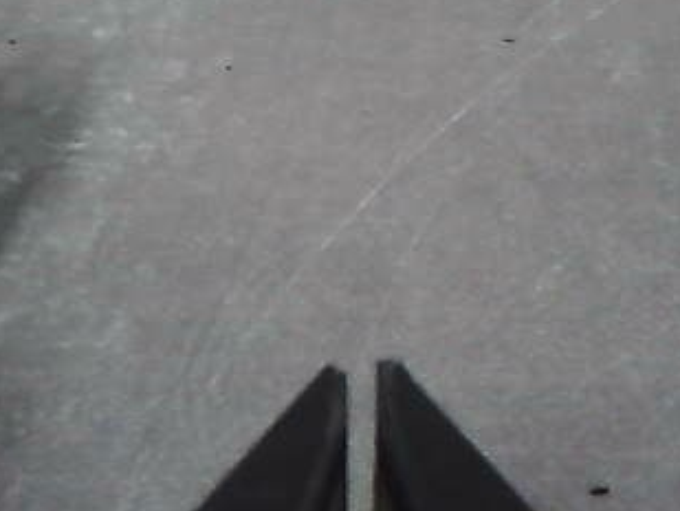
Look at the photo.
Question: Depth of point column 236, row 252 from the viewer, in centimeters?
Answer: 32.7

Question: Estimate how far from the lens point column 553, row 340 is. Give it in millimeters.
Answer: 293

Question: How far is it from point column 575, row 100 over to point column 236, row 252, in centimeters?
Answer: 15.9

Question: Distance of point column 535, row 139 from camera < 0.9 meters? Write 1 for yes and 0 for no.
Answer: 1

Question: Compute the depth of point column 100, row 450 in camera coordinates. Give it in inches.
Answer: 10.5

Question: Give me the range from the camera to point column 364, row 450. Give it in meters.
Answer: 0.263

